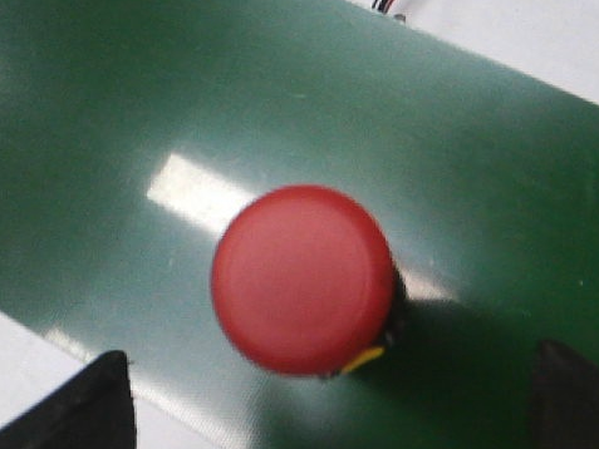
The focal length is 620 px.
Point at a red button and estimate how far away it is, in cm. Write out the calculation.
Location: (304, 279)
Endpoints: (266, 193), (340, 374)
Apparent size = sqrt((340 - 266)**2 + (374 - 193)**2) = 196 px
Physical size ~ 4.0 cm
Depth = focal length * physical size / apparent size = 620 * 4.0 / 196 = 12.7 cm
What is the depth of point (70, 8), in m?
0.225
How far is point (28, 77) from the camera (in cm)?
22.2
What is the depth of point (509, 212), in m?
0.193
